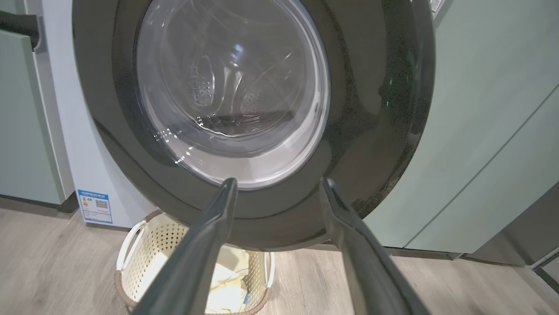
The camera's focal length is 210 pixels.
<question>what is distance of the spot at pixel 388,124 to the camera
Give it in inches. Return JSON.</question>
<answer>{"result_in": 8.6}</answer>
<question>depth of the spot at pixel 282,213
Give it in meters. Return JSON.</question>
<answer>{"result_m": 0.321}</answer>
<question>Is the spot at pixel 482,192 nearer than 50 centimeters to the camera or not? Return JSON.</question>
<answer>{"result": false}</answer>
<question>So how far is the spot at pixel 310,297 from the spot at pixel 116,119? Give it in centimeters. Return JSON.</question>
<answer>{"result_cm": 64.3}</answer>
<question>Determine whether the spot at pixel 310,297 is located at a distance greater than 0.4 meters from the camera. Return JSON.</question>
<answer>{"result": true}</answer>
